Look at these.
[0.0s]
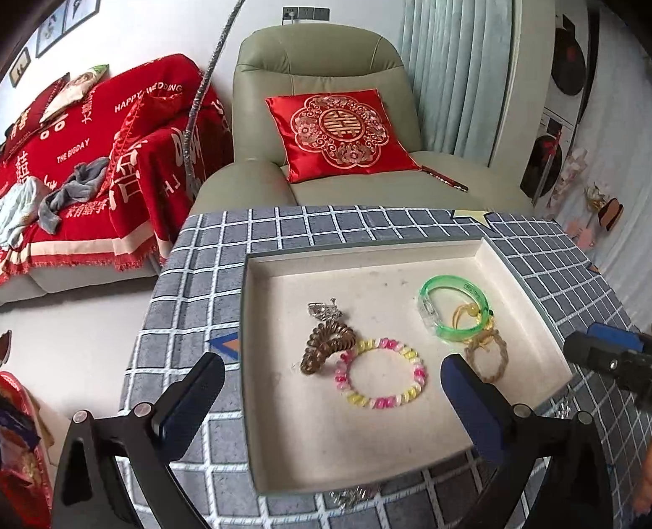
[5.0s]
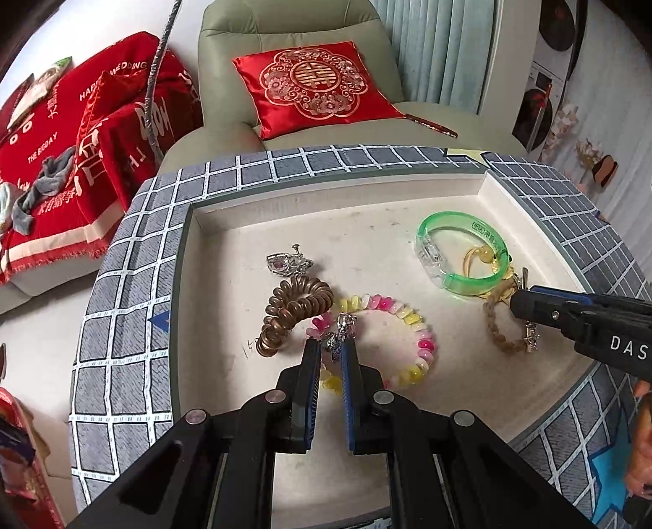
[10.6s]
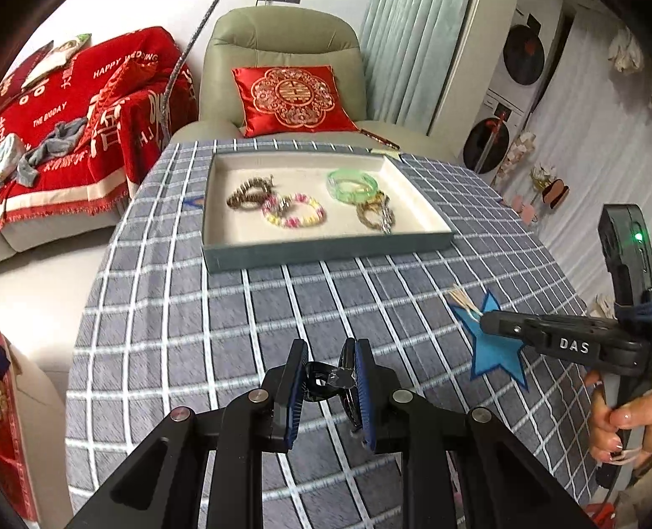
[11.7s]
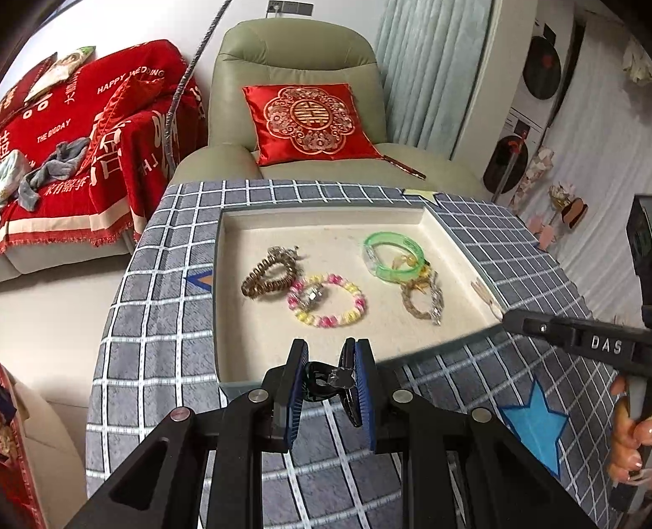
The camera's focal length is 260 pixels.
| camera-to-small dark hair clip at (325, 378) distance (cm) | 10.8 |
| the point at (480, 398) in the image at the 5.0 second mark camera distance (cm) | 11.6 |
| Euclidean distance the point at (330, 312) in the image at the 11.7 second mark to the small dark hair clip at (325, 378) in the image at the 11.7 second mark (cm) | 13.1 |
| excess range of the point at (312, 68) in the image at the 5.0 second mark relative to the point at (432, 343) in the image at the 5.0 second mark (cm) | 46.2 |
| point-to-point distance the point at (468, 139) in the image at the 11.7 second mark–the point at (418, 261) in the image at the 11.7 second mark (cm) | 100.7 |
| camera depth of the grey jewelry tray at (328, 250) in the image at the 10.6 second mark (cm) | 25.1 |
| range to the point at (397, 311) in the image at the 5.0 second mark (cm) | 14.8 |
